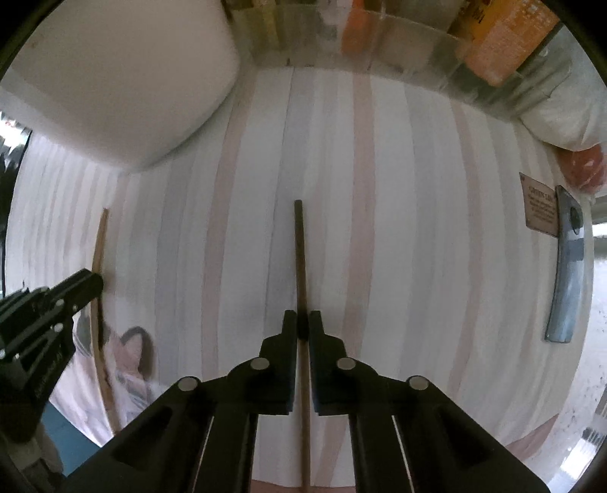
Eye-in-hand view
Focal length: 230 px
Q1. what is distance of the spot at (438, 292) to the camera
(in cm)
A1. about 13.5 cm

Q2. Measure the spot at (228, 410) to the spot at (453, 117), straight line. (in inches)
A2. about 9.1 in

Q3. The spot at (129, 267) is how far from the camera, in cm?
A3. about 13.8 cm

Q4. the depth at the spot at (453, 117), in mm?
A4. about 131 mm

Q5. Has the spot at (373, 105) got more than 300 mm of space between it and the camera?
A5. no

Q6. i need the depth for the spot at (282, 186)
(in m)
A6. about 0.135 m

